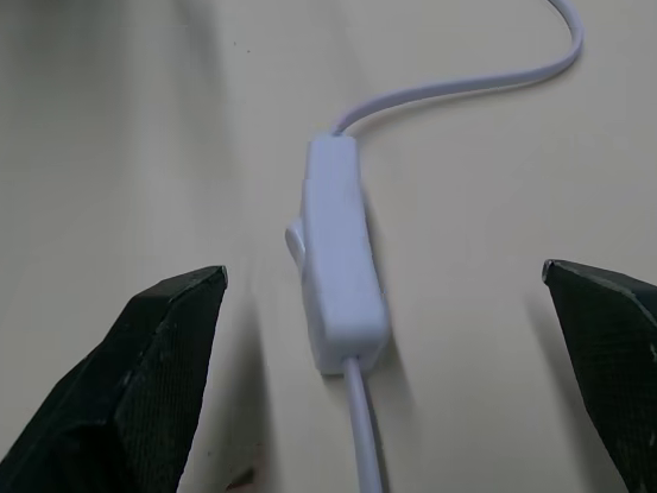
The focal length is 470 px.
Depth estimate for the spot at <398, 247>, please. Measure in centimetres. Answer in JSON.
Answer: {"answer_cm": 13.6}
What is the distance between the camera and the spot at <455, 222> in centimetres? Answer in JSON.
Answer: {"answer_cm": 14.1}
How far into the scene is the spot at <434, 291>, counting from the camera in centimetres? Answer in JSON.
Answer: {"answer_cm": 12.9}
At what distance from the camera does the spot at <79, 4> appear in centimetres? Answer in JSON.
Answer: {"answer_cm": 19.7}
